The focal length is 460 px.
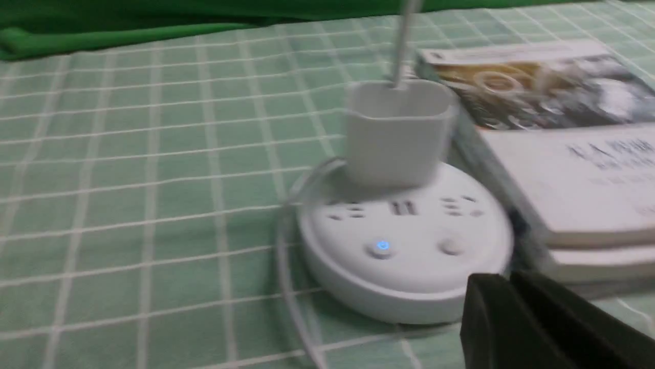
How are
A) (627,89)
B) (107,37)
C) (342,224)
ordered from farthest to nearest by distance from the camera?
(107,37) > (627,89) > (342,224)

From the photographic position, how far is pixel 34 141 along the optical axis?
1.314ft

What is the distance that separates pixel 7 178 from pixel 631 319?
45.1cm

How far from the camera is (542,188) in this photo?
0.30m

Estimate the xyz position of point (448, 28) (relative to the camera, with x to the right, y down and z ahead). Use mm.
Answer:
(151, -206, 592)

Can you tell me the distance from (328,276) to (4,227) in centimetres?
23.6

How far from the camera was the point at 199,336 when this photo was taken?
0.27 metres

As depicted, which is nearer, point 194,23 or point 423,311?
point 423,311

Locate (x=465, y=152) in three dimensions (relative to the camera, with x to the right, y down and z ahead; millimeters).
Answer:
(108, -29, 366)

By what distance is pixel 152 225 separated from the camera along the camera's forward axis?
330 millimetres

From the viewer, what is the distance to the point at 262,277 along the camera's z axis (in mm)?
299

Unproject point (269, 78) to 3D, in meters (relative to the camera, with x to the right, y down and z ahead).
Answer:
(-0.062, -0.117, 0.485)

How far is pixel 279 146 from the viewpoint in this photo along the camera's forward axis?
400 millimetres

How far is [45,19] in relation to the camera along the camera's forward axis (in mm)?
520

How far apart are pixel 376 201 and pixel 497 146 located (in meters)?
0.10

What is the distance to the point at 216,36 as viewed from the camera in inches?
21.82

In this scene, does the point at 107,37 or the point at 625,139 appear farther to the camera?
the point at 107,37

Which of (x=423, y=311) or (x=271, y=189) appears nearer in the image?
(x=423, y=311)

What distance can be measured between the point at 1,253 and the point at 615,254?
394 mm

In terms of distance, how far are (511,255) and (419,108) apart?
0.386 ft

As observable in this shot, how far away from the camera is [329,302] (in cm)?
28.6

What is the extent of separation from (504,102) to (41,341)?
1.203ft

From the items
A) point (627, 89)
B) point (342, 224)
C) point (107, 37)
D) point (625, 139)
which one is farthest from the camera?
point (107, 37)
